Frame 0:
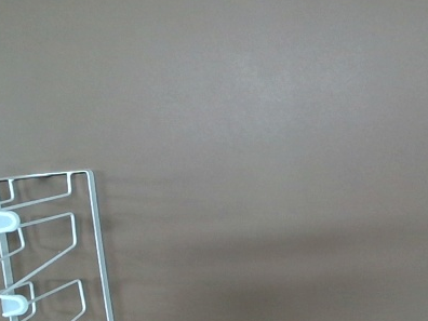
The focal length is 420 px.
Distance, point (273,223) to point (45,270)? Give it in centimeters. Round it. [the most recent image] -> 31cm
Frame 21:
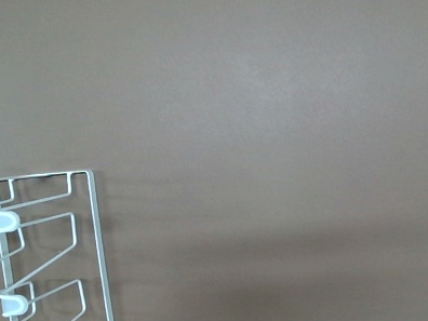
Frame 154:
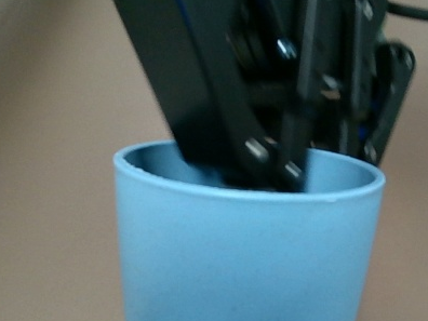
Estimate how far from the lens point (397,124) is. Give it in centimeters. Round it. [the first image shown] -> 49cm
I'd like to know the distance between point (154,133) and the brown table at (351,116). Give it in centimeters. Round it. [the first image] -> 25cm
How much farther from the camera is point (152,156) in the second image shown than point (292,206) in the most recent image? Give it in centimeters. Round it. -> 45cm
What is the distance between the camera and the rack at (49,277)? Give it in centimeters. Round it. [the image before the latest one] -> 57cm
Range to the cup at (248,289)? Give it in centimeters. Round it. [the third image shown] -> 10cm
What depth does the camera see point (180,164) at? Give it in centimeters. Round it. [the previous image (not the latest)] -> 54cm
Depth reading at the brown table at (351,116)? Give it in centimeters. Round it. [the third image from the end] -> 50cm
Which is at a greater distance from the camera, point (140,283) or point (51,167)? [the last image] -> Point (51,167)
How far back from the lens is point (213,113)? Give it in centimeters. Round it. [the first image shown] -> 53cm
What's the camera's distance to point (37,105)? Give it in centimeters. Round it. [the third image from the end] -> 56cm
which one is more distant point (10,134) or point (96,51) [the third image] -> Point (96,51)
